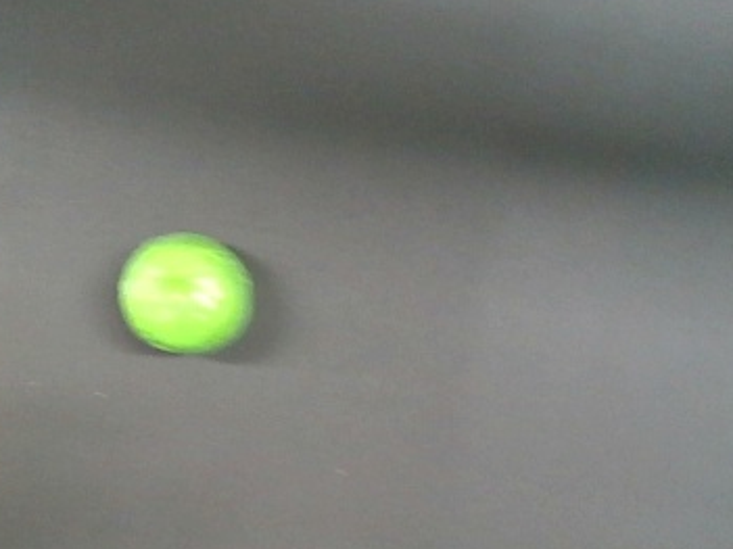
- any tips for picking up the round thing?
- Close the grip gently around its sides, since it looks smooth and could roll or slip.
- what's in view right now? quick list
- round shiny green object, grey surface
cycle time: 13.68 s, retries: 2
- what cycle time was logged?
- 13.68 s
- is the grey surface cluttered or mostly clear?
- mostly clear
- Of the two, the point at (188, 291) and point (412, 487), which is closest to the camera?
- The point at (188, 291)
